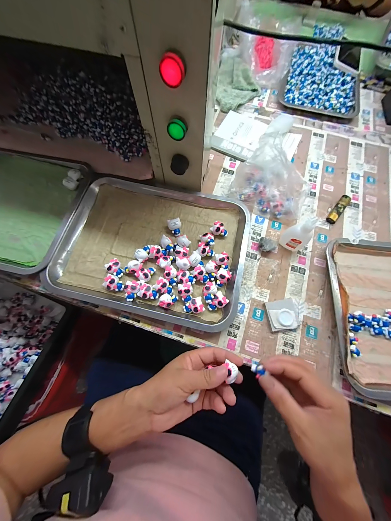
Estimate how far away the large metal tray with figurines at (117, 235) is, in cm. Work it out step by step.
Edge pixels: (66, 231), (243, 275)
Actual size ~ 34.8 cm
Size in the image = sqrt((243 - 66)**2 + (275 - 231)**2) = 182 px
Focal length ~ 180 px
Depth = focal length * actual size / size in the image = 180 * 34.8 / 182 = 34.4 cm
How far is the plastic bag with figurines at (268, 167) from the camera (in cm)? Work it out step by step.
Edge pixels: (292, 116), (254, 207)
Actual size ~ 18.7 cm
Size in the image = sqrt((292 - 254)**2 + (207 - 116)**2) = 99 px
Depth = focal length * actual size / size in the image = 180 * 18.7 / 99 = 34.0 cm
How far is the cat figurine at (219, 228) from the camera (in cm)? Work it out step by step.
Edge pixels: (210, 230), (227, 230)
Actual size ~ 3.3 cm
Size in the image = 227 - 210 = 17 px
Depth = focal length * actual size / size in the image = 180 * 3.3 / 17 = 34.9 cm
